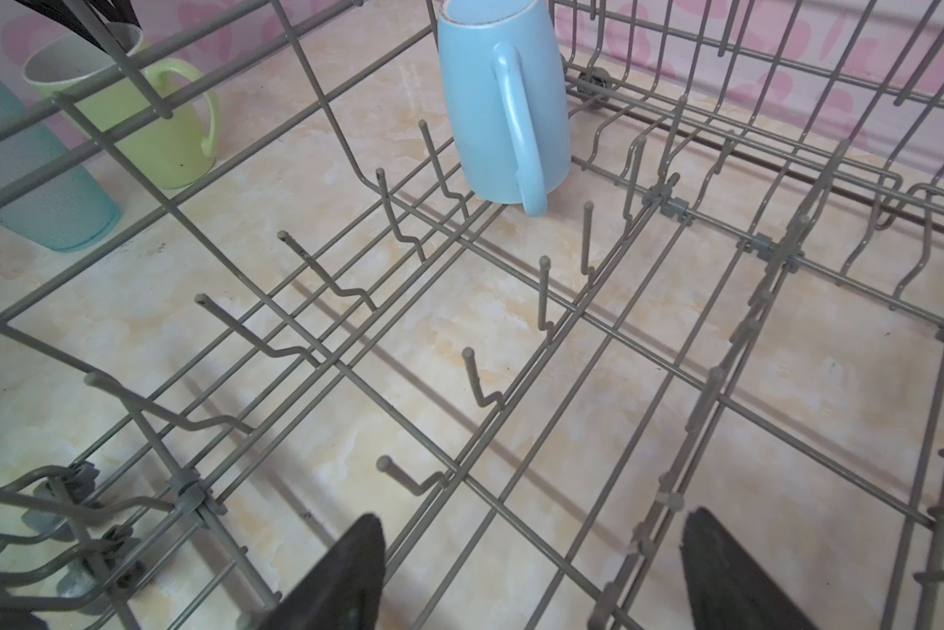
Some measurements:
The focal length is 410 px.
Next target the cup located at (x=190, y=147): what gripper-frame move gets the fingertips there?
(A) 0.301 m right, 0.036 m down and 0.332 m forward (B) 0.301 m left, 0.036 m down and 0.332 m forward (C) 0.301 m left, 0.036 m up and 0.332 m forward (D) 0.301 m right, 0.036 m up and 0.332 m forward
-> (C) 0.301 m left, 0.036 m up and 0.332 m forward
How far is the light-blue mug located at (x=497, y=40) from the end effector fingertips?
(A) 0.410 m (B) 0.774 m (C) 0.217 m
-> (C) 0.217 m
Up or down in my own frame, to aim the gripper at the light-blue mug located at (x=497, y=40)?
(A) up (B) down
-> (A) up
